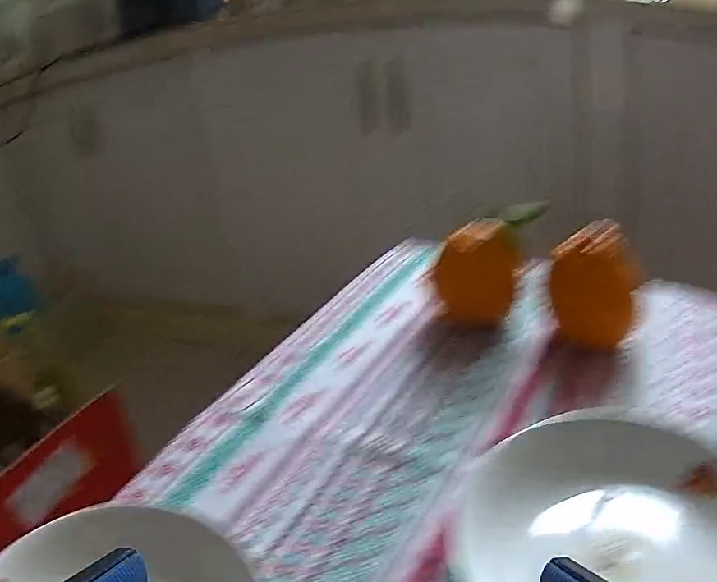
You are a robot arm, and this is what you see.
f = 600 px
Question: distance from camera to the surface at x=297, y=353, in mm?
Answer: 489 mm.

Question: How far are the surface at x=688, y=32 and the surface at x=285, y=102 from each other, in mm?
Answer: 778 mm.

Question: Is the gap between the camera and the surface at x=358, y=195 smaller than 600 mm?
Answer: No.

Question: Where along the depth axis is the surface at x=54, y=401, counting from the camera, in mm?
Answer: 1186 mm.

Question: please estimate depth for the surface at x=143, y=315
In mm, please.
Answer: 1697 mm.

